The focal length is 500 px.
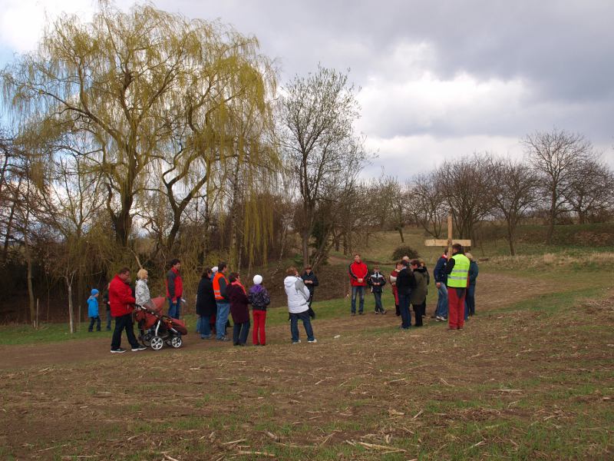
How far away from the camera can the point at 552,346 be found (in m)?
8.14

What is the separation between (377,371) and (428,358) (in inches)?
46.5

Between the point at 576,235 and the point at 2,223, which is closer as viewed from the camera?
the point at 2,223

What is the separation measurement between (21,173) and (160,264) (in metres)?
7.90

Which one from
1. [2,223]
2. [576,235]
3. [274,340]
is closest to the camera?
[274,340]

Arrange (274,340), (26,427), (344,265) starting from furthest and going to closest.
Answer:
(344,265), (274,340), (26,427)

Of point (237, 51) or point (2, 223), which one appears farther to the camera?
point (2, 223)

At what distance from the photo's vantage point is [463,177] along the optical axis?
44.2m

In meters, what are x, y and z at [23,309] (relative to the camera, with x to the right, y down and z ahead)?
(-16.56, 4.59, 29.41)

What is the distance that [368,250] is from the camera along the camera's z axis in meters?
44.9

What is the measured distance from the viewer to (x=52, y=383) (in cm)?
730

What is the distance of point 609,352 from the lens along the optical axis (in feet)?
24.5

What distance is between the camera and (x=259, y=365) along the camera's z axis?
7.96 metres

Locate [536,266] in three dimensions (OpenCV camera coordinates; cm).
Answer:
(1310, 204, 2881)

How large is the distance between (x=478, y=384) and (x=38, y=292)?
2955 centimetres

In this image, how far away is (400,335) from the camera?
10.6m

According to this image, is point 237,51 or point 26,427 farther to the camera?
point 237,51

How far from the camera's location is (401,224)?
189 feet

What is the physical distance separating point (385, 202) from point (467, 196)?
36.1 ft

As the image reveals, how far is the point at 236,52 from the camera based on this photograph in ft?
64.0

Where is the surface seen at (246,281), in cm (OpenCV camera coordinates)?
(-296, 250, 2472)

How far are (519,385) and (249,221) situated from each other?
45.3ft

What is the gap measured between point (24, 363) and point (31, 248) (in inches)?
677
